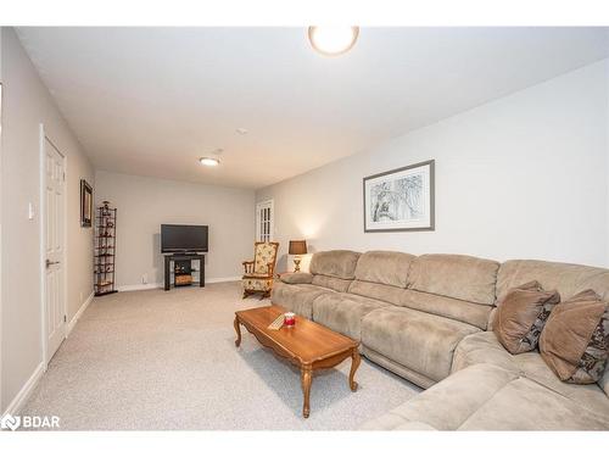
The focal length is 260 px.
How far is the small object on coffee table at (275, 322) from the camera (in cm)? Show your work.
Edge pixels: (284, 314), (269, 329)
Real size ≈ 18.7 cm
Apparent size = √((284 - 269)² + (329 - 314)²) = 21 px
Depth = focal length · real size / apparent size = 260 · 18.7 / 21 = 231.5 cm
